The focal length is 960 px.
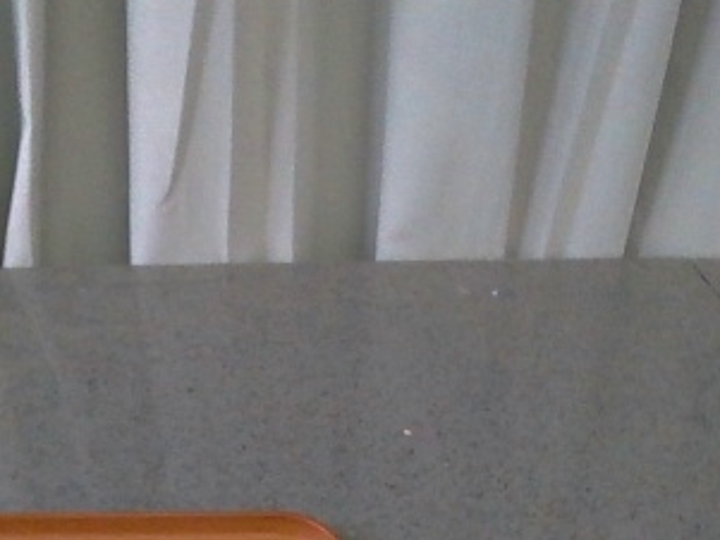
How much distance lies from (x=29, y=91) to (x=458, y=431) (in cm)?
35.5

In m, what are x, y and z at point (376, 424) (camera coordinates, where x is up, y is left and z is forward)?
(-0.088, -0.009, 0.540)

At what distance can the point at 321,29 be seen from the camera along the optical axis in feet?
2.144

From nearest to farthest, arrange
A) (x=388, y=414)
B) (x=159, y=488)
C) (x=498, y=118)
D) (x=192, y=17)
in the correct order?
(x=159, y=488) → (x=388, y=414) → (x=192, y=17) → (x=498, y=118)

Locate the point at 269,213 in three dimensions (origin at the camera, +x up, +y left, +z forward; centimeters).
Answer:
(4.0, 6.7, 70.1)

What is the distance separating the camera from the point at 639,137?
0.686 m

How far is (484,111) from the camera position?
664 mm

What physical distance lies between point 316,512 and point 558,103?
347 mm

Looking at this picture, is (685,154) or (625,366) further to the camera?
(685,154)

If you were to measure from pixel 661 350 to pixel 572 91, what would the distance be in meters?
0.179

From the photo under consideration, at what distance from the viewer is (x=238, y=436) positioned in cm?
52.1

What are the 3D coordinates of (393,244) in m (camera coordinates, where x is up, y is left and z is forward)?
(0.017, -0.023, 0.714)

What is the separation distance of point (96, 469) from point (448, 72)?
344mm

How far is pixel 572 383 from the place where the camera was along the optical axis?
592mm

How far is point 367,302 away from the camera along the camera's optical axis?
66.9 cm

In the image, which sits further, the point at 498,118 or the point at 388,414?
the point at 498,118

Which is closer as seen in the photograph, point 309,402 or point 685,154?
point 309,402

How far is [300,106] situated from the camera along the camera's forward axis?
663mm

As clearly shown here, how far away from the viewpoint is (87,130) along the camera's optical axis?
666 mm

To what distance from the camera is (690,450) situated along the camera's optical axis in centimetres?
53.9

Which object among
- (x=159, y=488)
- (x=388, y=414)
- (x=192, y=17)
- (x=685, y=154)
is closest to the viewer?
(x=159, y=488)

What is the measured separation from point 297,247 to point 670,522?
337mm

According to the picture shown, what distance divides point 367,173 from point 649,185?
20.0 cm
